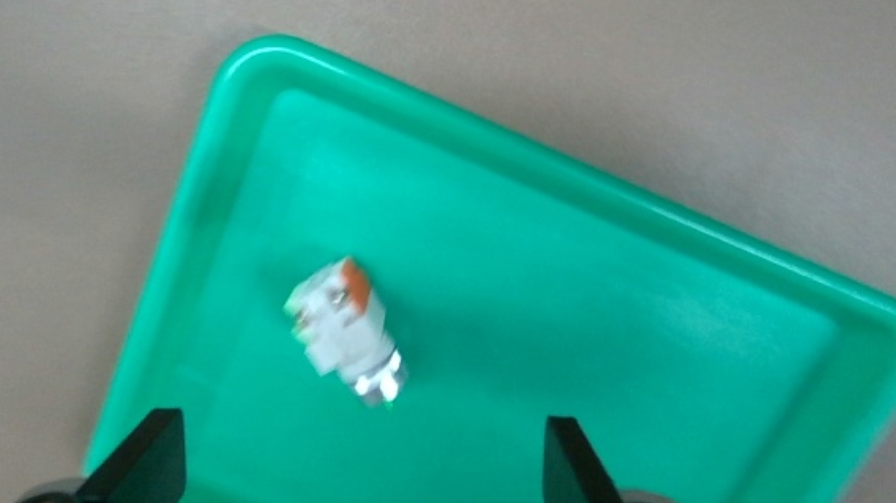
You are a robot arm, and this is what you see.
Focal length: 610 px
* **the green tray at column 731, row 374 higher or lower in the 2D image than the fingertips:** Higher.
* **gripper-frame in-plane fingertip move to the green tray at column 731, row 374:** Right by 6.8 inches, down by 1.0 inches.
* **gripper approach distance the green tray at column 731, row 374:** 5.3 inches.
